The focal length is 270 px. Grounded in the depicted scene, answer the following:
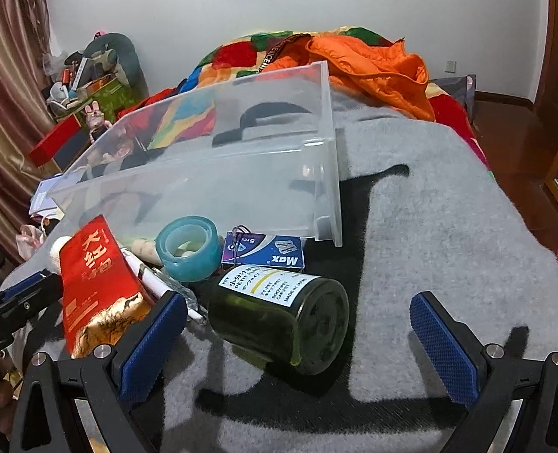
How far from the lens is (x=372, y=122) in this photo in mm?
256

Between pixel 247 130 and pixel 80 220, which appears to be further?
pixel 247 130

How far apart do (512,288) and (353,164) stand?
0.158 m

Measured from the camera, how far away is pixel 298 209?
0.530 feet

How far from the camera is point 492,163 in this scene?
3.429 ft

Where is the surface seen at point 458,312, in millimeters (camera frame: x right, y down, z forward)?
(97, 48, 117)

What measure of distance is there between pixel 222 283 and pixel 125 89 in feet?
6.415

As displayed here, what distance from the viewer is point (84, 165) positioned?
0.736 ft

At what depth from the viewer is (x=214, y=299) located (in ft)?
0.346

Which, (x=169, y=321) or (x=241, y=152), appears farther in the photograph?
(x=241, y=152)

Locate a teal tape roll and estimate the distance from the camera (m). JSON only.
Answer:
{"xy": [188, 249], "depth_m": 0.153}

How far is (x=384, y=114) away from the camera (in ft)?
1.183

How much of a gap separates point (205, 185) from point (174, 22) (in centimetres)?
184.8

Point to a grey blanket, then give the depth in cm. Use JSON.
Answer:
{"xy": [453, 236], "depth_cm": 14.7}

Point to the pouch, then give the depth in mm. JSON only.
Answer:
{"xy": [95, 279], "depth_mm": 128}

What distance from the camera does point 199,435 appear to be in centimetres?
9.6

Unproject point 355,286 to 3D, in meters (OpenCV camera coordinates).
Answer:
(0.043, 0.035, 0.145)

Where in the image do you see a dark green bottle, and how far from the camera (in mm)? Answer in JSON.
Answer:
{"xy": [285, 318], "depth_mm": 87}

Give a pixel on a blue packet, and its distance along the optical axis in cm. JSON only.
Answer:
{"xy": [268, 253], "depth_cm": 15.7}

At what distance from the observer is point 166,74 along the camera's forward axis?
1.571 metres

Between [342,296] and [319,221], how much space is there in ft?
0.218
